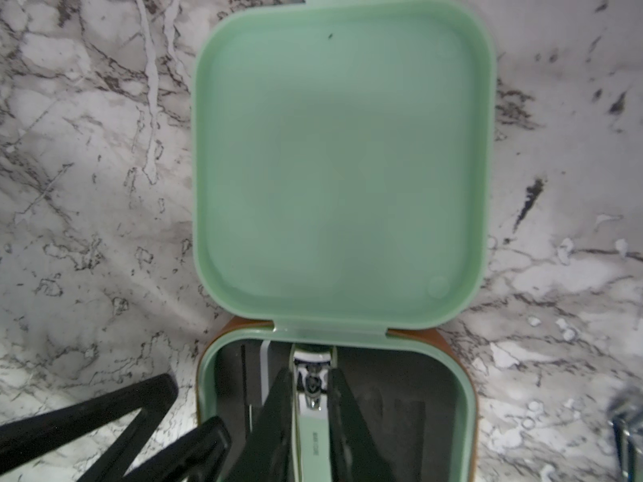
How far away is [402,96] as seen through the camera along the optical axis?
10.2 cm

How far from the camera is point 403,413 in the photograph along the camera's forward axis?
0.374 feet

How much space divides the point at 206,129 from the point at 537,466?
0.196 metres

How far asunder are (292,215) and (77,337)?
0.130 metres

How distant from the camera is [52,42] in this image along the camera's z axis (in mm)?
112

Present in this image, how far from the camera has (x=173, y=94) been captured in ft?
0.366

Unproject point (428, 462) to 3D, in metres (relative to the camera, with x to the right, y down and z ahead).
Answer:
(0.044, 0.086, 0.116)

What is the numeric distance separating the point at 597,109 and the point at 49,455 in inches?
11.93

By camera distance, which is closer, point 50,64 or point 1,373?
point 50,64

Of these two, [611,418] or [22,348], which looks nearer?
[611,418]

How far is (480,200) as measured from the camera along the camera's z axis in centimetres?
10.4

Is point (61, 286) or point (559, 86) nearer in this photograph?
point (559, 86)

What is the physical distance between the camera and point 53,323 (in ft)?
0.442

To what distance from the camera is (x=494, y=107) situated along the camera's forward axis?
10.0cm

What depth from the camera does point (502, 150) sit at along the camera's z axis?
0.105m

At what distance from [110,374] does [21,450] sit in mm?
61

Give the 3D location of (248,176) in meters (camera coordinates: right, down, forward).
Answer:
(-0.030, -0.025, 0.109)
